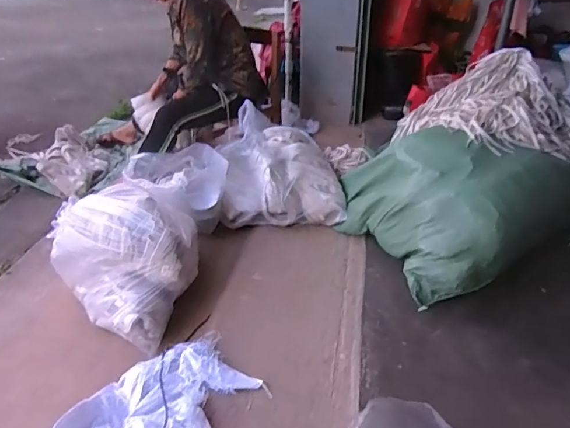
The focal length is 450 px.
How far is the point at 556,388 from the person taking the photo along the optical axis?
1.039m

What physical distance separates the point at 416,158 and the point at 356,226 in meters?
0.335

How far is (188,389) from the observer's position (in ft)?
3.339

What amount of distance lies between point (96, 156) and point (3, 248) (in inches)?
29.28

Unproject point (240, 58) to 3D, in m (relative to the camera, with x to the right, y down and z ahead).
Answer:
(-0.189, -0.660, 1.927)

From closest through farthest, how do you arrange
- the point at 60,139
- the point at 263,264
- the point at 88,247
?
the point at 88,247 → the point at 263,264 → the point at 60,139

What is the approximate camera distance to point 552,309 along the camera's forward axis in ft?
4.143

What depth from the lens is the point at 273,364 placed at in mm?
1111

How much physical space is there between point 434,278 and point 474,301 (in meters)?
0.172

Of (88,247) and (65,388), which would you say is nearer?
(65,388)

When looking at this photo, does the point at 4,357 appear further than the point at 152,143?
No

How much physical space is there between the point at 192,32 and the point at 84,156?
0.891m

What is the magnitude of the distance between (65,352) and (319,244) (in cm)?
83.3

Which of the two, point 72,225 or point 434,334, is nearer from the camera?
point 434,334

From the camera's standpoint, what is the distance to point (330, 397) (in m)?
1.025

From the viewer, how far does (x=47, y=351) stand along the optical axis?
120.9 centimetres

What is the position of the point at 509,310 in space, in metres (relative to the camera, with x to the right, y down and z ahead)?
(0.617, 0.266, 1.247)

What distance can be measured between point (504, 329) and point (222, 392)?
2.432 ft

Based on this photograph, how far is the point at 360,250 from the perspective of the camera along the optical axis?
1509 mm

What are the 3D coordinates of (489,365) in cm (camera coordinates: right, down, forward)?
(48.6, 36.0, 108.1)

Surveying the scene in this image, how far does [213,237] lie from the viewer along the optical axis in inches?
64.26

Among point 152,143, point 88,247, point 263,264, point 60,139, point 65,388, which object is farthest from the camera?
point 60,139

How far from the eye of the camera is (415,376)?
103.7 cm
